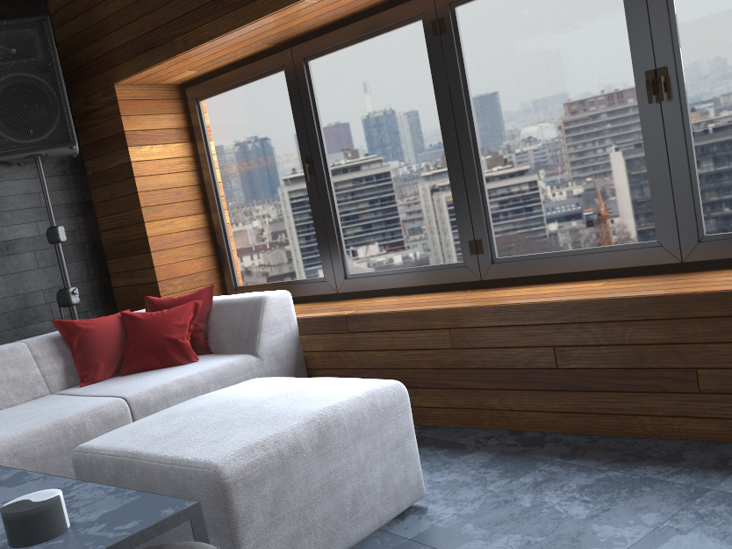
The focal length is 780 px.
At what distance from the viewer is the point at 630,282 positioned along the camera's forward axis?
3.05 metres

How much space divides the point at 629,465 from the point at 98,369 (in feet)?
7.87

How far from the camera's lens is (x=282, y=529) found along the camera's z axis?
82.9 inches

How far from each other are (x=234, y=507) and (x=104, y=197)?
3.30 m

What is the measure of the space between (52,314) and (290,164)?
169 centimetres

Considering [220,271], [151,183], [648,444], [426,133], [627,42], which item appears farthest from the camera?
[220,271]

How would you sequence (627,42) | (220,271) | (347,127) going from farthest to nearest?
(220,271)
(347,127)
(627,42)

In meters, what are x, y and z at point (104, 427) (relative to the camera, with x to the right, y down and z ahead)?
(-1.02, 0.60, 3.07)

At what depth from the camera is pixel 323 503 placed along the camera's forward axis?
7.29 feet

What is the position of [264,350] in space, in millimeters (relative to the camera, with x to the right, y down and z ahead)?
(-479, 358, 3698)

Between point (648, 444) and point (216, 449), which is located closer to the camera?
point (216, 449)

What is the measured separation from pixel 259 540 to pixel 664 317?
5.14ft

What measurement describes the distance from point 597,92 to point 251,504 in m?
2.16

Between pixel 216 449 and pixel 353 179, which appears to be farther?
pixel 353 179

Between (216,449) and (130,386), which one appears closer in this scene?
(216,449)

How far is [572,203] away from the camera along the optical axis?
3336 millimetres

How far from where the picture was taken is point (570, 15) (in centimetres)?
319

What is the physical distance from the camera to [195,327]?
12.9ft

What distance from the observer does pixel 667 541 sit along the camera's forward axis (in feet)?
6.62

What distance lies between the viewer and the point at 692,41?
2.90 m

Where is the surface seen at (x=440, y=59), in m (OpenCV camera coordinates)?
(0.34, -0.99, 3.62)

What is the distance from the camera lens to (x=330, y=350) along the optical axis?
12.5ft

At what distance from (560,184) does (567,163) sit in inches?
3.8
